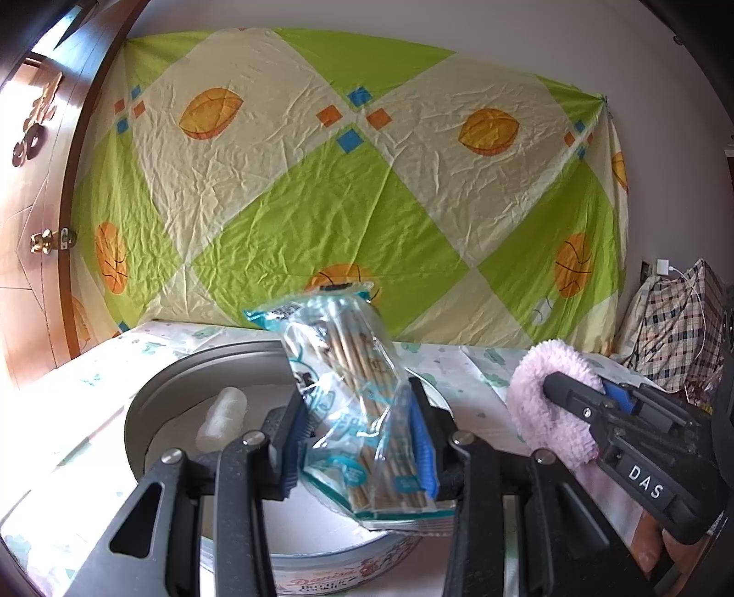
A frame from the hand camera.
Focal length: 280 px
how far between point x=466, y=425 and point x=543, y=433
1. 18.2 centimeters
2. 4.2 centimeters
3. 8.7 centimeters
1
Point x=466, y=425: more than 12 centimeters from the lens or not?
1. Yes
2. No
1
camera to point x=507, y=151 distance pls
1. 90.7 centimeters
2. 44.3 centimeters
2
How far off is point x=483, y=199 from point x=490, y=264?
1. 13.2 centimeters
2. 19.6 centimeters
1
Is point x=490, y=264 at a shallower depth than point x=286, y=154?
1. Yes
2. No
2
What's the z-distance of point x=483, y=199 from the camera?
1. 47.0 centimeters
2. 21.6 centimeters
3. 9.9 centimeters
1
